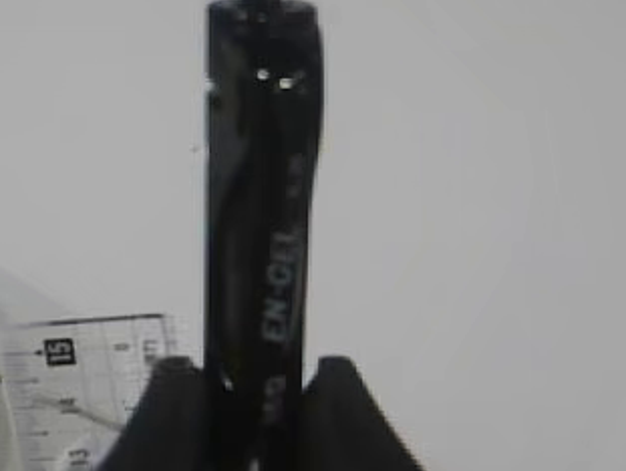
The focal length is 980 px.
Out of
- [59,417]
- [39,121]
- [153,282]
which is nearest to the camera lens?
[59,417]

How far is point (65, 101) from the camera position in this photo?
514mm

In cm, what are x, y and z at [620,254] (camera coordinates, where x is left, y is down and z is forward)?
(-12.9, 0.8, 42.7)

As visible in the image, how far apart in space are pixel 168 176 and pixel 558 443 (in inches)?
8.48

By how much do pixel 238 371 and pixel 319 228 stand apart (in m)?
0.328

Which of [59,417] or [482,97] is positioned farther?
[482,97]

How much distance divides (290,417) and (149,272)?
305 mm

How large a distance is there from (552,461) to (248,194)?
0.265 metres

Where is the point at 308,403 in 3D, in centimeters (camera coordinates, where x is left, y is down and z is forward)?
(0.0, 1.8, 10.5)

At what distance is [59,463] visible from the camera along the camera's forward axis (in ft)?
0.571

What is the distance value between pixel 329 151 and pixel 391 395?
15.8 centimetres

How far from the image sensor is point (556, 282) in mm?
411

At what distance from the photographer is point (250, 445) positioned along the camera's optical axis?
11.1 cm

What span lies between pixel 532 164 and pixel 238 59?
1.304 feet

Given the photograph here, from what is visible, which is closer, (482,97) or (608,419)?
(608,419)

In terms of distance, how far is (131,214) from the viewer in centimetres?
43.9

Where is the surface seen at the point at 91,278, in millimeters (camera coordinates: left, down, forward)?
(91, 18, 404)

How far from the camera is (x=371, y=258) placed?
0.420 m

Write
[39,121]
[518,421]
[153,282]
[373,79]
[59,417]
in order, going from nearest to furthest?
1. [59,417]
2. [518,421]
3. [153,282]
4. [39,121]
5. [373,79]

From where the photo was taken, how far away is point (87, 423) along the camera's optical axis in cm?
17.1

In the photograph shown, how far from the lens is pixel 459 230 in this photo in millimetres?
437

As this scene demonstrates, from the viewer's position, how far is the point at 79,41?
57.0cm

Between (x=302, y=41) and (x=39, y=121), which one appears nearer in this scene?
(x=302, y=41)
